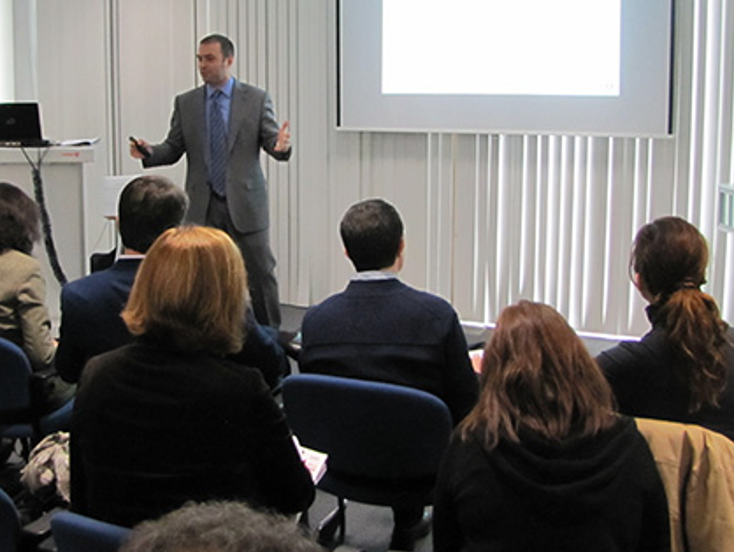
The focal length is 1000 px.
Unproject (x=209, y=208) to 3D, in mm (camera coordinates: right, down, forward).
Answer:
(-870, -374, 5482)

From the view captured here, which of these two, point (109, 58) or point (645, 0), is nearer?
point (645, 0)

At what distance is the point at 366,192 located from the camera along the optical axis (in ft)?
21.7

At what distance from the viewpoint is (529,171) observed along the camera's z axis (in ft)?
20.4

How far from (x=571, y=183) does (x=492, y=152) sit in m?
0.52

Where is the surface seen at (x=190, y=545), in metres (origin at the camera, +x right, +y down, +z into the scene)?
(-0.14, 0.21, 0.81)

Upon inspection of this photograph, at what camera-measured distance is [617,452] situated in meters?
1.86

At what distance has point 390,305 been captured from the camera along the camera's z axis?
112 inches

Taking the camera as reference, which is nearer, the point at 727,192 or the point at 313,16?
the point at 727,192

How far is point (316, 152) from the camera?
6.68m

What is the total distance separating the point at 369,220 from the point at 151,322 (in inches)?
40.8

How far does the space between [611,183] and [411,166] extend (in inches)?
49.5

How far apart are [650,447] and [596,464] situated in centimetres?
32

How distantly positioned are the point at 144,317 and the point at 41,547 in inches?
23.2

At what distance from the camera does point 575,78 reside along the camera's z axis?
19.4 ft

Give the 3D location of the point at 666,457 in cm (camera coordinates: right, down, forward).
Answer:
(61, 37, 214)

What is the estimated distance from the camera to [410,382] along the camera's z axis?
9.32 feet

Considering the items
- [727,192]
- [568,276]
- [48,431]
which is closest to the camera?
[48,431]

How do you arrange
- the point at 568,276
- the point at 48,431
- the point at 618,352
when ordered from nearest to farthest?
1. the point at 618,352
2. the point at 48,431
3. the point at 568,276

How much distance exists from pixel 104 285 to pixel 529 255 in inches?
151

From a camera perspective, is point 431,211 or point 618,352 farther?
point 431,211

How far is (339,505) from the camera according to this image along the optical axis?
349cm

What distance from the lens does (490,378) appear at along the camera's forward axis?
1.97 meters
